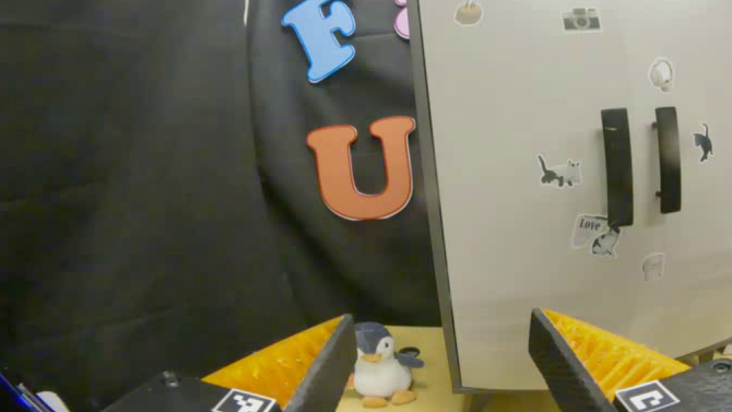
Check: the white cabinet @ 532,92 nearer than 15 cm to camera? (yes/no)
no
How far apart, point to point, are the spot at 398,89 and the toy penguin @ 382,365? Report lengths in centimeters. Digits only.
83
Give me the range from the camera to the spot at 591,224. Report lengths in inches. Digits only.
15
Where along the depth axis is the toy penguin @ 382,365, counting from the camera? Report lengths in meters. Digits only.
0.68
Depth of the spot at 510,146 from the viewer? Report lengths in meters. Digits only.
0.39
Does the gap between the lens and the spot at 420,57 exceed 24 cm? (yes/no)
yes
